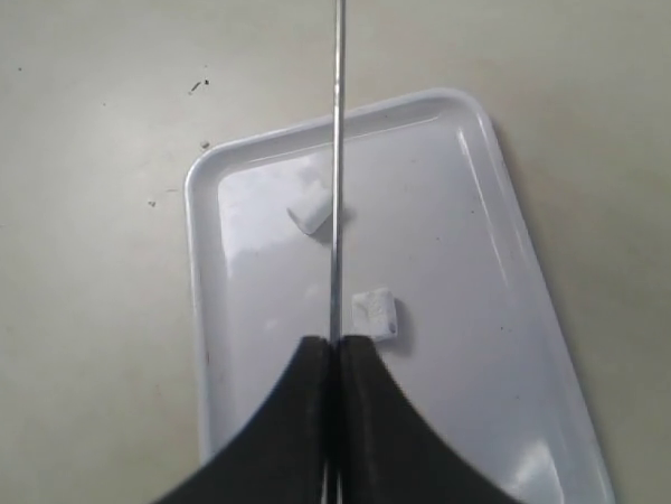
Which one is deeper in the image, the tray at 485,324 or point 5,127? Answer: point 5,127
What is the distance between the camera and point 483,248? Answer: approx. 29.2 cm
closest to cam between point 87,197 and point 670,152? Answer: point 670,152
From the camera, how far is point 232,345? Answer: approx. 30.3 cm
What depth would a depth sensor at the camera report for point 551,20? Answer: approx. 32.9 cm
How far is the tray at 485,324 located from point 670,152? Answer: approx. 13.9 cm
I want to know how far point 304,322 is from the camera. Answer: approx. 30.0 cm
